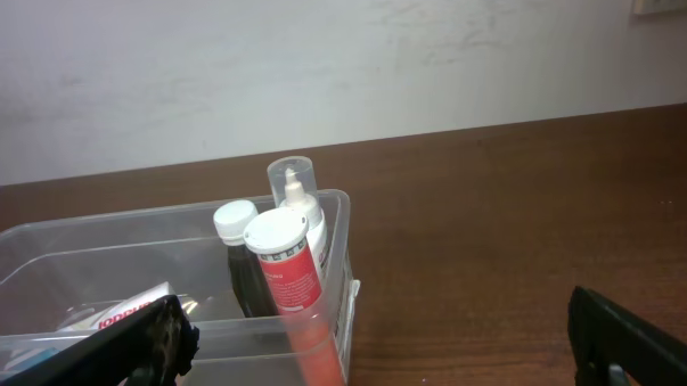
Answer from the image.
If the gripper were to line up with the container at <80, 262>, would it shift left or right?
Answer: Left
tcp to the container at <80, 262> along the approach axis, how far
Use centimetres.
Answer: 20.7 cm
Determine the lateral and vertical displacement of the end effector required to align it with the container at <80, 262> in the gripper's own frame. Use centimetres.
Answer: 26.5 cm left / 14.2 cm down
